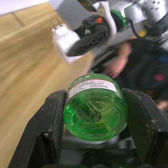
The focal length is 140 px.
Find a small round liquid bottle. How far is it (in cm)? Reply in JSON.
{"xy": [94, 109], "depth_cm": 8.3}
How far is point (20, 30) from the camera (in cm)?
39.4
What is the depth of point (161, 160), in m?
0.06
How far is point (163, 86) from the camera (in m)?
0.94
